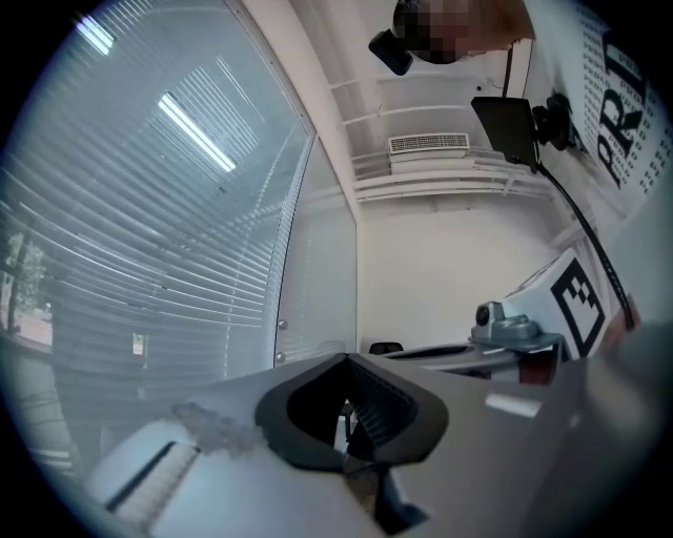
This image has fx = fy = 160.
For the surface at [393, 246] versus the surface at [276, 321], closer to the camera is the surface at [276, 321].
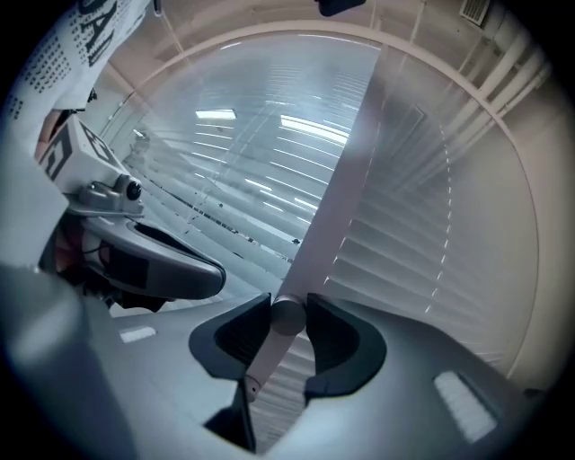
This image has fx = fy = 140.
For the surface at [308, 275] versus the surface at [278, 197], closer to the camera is the surface at [308, 275].
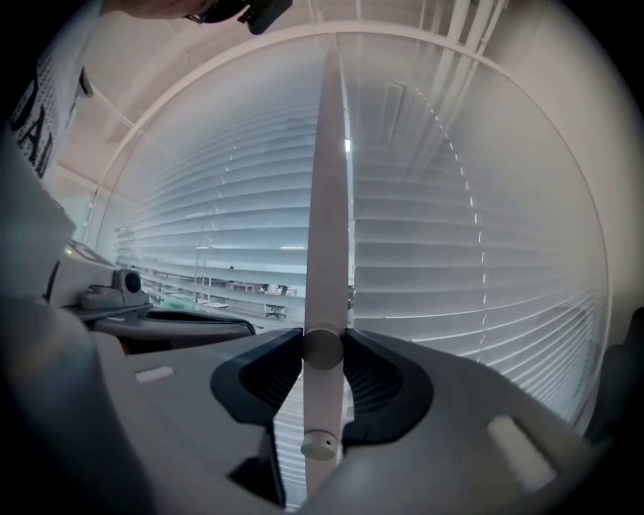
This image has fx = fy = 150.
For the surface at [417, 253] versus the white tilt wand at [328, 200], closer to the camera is the white tilt wand at [328, 200].
